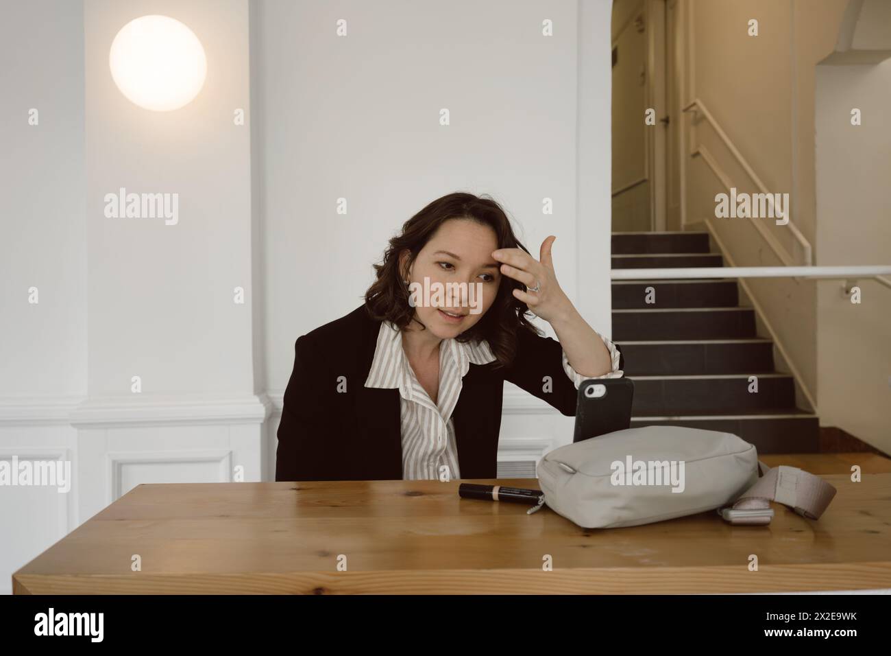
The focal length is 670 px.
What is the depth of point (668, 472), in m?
0.890
